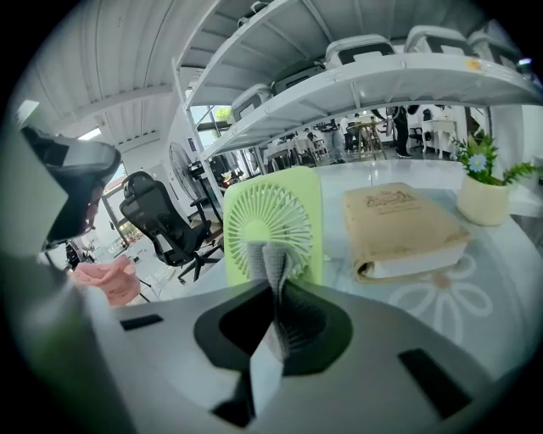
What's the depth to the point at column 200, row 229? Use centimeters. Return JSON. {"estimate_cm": 115.3}
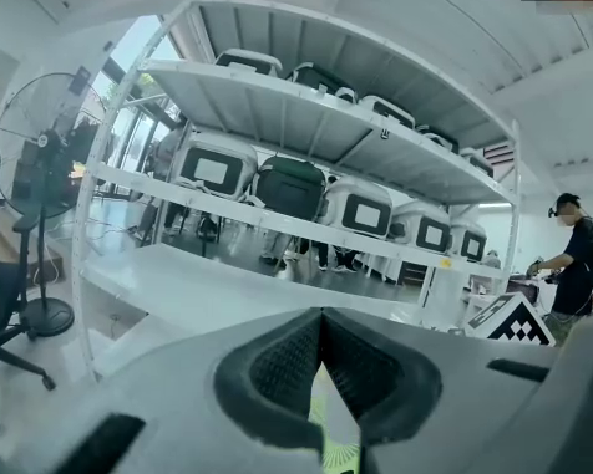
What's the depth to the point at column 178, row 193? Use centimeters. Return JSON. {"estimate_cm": 50.6}
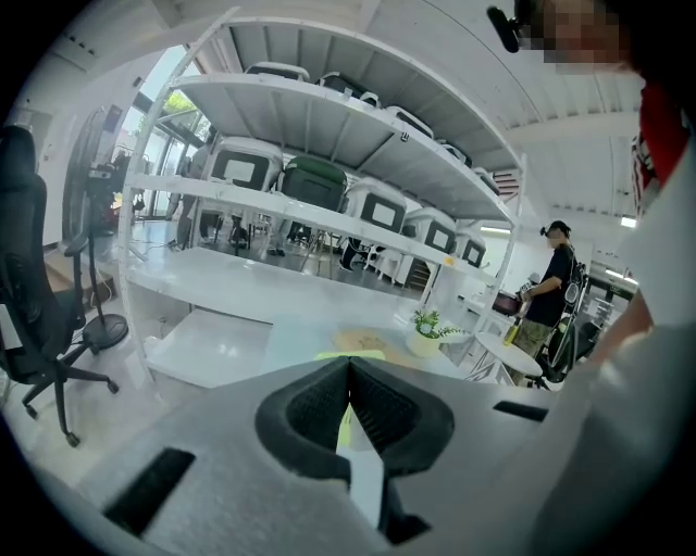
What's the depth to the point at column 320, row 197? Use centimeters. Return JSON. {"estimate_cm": 67.1}
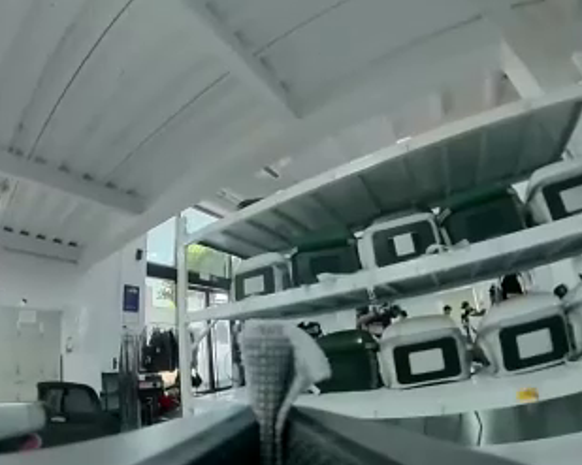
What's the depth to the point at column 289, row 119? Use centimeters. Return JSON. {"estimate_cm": 198.5}
